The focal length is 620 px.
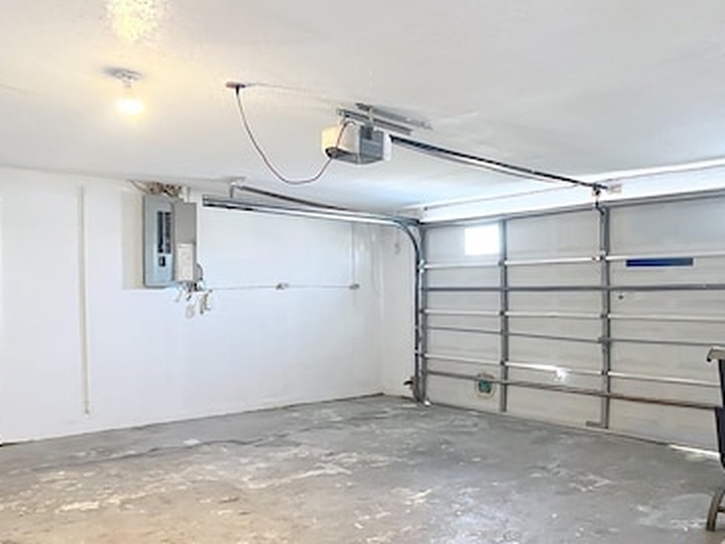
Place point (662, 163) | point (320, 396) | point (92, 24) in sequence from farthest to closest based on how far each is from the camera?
point (320, 396)
point (662, 163)
point (92, 24)

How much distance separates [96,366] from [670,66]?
17.4ft

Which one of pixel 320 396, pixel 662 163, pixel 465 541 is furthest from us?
pixel 320 396

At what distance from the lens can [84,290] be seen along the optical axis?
590cm

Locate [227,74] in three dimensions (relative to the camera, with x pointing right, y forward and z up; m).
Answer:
(-0.63, 3.01, 0.94)

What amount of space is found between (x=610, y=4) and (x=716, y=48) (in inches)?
27.9

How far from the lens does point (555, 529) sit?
3.25 meters

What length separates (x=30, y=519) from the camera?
3.66 meters

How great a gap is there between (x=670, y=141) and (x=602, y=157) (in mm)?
606

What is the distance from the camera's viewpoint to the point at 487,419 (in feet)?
20.6

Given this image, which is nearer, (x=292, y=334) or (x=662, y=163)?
(x=662, y=163)

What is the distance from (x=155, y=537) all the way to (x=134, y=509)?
51 cm

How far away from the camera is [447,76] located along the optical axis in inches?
117

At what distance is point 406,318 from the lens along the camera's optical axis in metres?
7.77

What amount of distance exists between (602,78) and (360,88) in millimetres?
1200

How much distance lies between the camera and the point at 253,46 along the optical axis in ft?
8.76

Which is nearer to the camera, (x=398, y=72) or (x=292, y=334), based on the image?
(x=398, y=72)

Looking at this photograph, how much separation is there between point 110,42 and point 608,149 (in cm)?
333

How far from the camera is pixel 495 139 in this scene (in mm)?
4167

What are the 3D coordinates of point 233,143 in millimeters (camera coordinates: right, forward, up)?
(-895, 4510, 908)

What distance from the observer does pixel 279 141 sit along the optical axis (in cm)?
437

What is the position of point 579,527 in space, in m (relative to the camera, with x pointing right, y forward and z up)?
(1.18, 3.26, -1.38)

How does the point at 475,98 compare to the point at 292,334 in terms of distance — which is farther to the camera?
the point at 292,334
